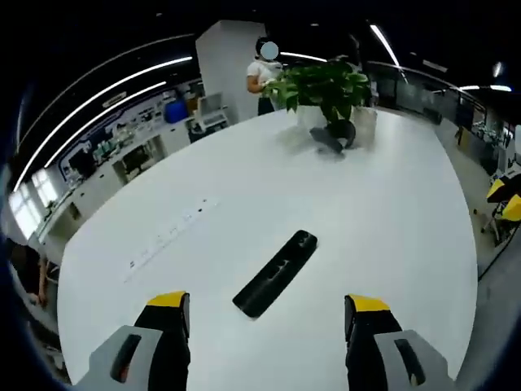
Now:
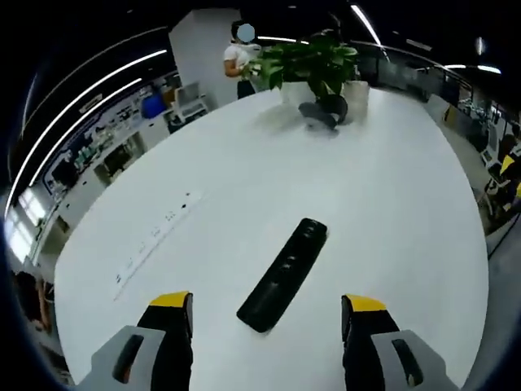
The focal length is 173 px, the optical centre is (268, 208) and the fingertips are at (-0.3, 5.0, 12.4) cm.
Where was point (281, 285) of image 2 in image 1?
[274, 280]
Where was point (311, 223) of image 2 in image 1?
[305, 235]
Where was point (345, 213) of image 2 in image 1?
[337, 229]
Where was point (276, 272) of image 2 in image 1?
[270, 270]
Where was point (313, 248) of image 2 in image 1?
[304, 255]
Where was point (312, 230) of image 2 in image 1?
[305, 240]
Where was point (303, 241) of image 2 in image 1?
[295, 249]
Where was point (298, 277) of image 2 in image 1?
[288, 276]
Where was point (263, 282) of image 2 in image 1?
[258, 277]
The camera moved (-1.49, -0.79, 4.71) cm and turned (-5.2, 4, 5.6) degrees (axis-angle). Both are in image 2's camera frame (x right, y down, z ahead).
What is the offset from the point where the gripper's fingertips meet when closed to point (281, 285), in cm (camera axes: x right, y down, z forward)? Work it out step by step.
Match in image 1: (274, 280)
Lens distortion: small
Without the rotation = (274, 280) rotated by (5.2, -4, -5.6) degrees = (268, 262)
Disparity in y = 262 - 285 = -23 px
Pixels from centre = 262 - 208 = 54 px
Depth = (focal length * move down - pixels from centre * move ahead) / disparity = (173 * (-0.79) - 54 * 4.71) / (-23) = (-136.67 - 254.34) / (-23) = -391.01 / (-23) = 17.0 cm
Right of the camera ≈ 1.4 cm
Down from the camera ≈ 8.1 cm
From the fingertips = (right, down, depth) - fingertips = (1.4, 8.1, 17.0) - (-0.3, 5.0, 12.4) = (1.7, 3.1, 4.6) cm
Would the fingertips close on that exact spot? no
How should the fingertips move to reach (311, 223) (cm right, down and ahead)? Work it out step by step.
Match in image 1: (305, 235)
Lens distortion: small
Without the rotation = (305, 235) rotated by (5.2, -4, -5.6) degrees = (294, 216)
Disparity in x = 294 - 311 = -17 px
Pixels from centre = 294 - 268 = 26 px
Depth = (focal length * move right - pixels from centre * move ahead) / disparity = (173 * (-1.49) - 26 * 4.71) / (-17) = (-257.77 - 122.46) / (-17) = -380.23 / (-17) = 22.4 cm
Right of the camera = (x - centre x) * depth / focal length = (311 - 268) * 22.4 / 173 = 5.6 cm
Down from the camera = (y - centre y) * depth / focal length = (223 - 208) * 22.4 / 173 = 1.9 cm
From the fingertips = (right, down, depth) - fingertips = (5.6, 1.9, 22.4) - (-0.3, 5.0, 12.4) = (5.9, -3.1, 10.0) cm
Would the fingertips close on that exact spot? no
